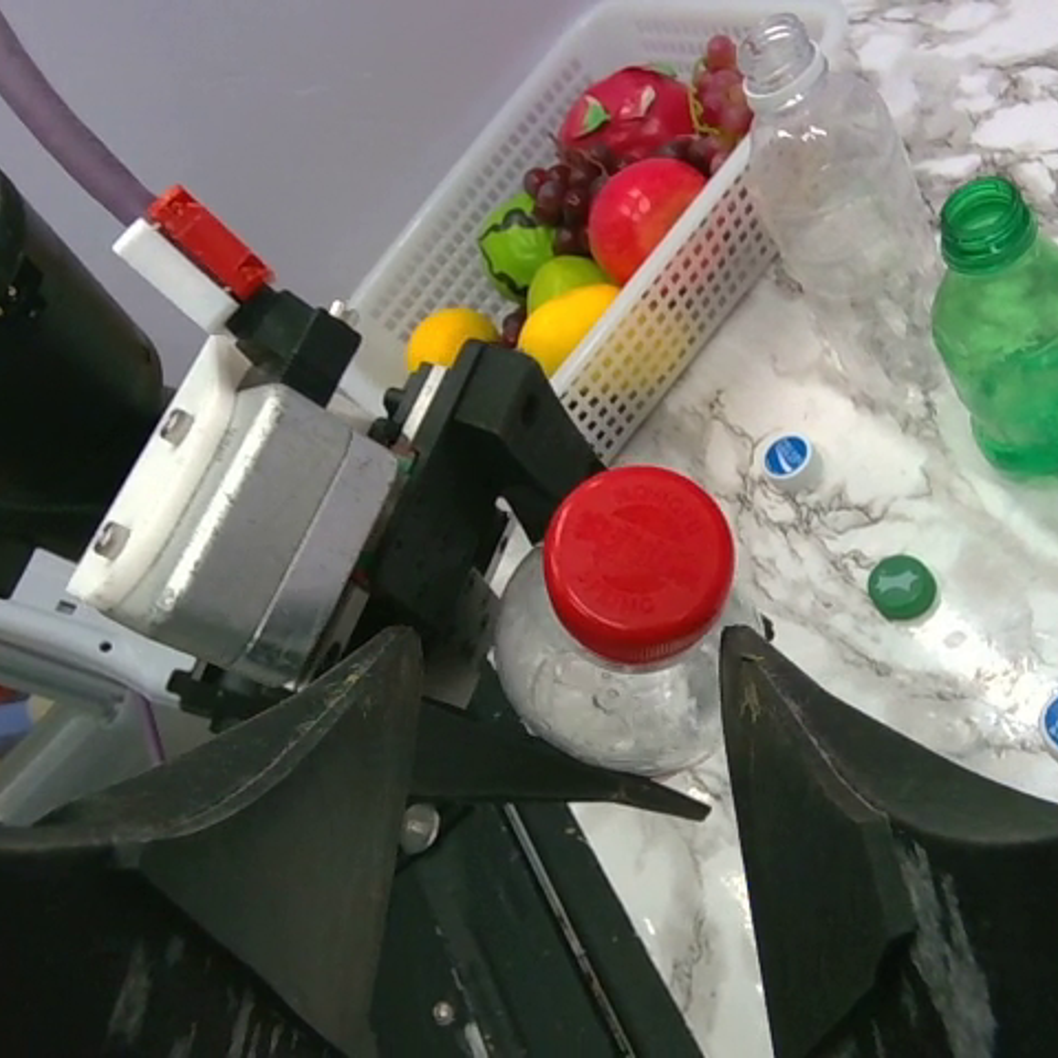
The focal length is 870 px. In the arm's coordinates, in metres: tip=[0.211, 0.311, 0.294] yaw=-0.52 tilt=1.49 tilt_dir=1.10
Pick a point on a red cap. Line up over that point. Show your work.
Red cap: pixel (638, 545)
Spot straight below the gripper: (951, 915)
Offset right in the picture ≈ 0.019 m, ignoring height (the point only appears left of the landing spot because of the viewpoint)
Offset up in the picture ≈ 0.010 m
Picture right, in the arm's axes = (cos(yaw), sin(yaw)) = (cos(-0.52), sin(-0.52)) = (0.868, -0.497)
Picture up, in the arm's axes = (-sin(yaw), cos(yaw)) = (0.497, 0.868)
Move = offset right × picture right + offset up × picture up = 0.019 × (0.868, -0.497) + 0.010 × (0.497, 0.868) = (0.021, -0.001) m
New position = tip + move = (0.211, 0.311) + (0.021, -0.001) = (0.232, 0.310) m
Distance to move = √(0.021² + (-0.001)²) = 0.021 m
Lined up to begin with (within 0.02 m)? 0.021 ≥ 0.02, so no
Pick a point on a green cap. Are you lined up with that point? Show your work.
Green cap: pixel (898, 585)
Spot straight below the gripper: (951, 915)
Offset right in the picture ≈ 0.011 m, ignoring height (the point only appears left of the landing spot because of the viewpoint)
Offset up in the picture ≈ 0.141 m
Picture right, in the arm's axes = (cos(yaw), sin(yaw)) = (cos(-0.52), sin(-0.52)) = (0.868, -0.497)
Picture up, in the arm's axes = (-sin(yaw), cos(yaw)) = (0.497, 0.868)
Move = offset right × picture right + offset up × picture up = 0.011 × (0.868, -0.497) + 0.141 × (0.497, 0.868) = (0.080, 0.117) m
New position = tip + move = (0.211, 0.311) + (0.080, 0.117) = (0.291, 0.428) m
Distance to move = √(0.080² + 0.117²) = 0.142 m
Lined up (within 0.02 m)? 0.142 ≥ 0.02, so no
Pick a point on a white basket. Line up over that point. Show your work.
White basket: pixel (717, 252)
Spot straight below the gripper: (951, 915)
Offset right in the picture ≈ -0.036 m
Offset up in the picture ≈ 0.359 m
Picture right, in the arm's axes = (cos(yaw), sin(yaw)) = (cos(-0.52), sin(-0.52)) = (0.868, -0.497)
Picture up, in the arm's axes = (-sin(yaw), cos(yaw)) = (0.497, 0.868)
Move = offset right × picture right + offset up × picture up = -0.036 × (0.868, -0.497) + 0.359 × (0.497, 0.868) = (0.147, 0.330) m
New position = tip + move = (0.211, 0.311) + (0.147, 0.330) = (0.358, 0.641) m
Distance to move = √(0.147² + 0.330²) = 0.361 m
Lined up to begin with (within 0.02 m)? 0.361 ≥ 0.02, so no
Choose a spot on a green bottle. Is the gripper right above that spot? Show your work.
Green bottle: pixel (1017, 318)
Spot straight below the gripper: (951, 915)
Offset right in the picture ≈ 0.093 m
Offset up in the picture ≈ 0.173 m
Picture right, in the arm's axes = (cos(yaw), sin(yaw)) = (cos(-0.52), sin(-0.52)) = (0.868, -0.497)
Picture up, in the arm's axes = (-sin(yaw), cos(yaw)) = (0.497, 0.868)
Move = offset right × picture right + offset up × picture up = 0.093 × (0.868, -0.497) + 0.173 × (0.497, 0.868) = (0.167, 0.104) m
New position = tip + move = (0.211, 0.311) + (0.167, 0.104) = (0.378, 0.415) m
Distance to move = √(0.167² + 0.104²) = 0.197 m
Lined up (within 0.02 m)? 0.197 ≥ 0.02, so no
